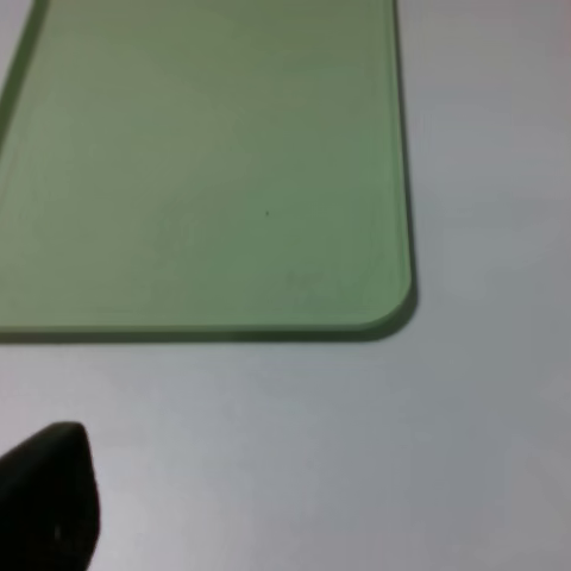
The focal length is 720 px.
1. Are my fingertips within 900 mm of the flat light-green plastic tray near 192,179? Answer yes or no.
yes
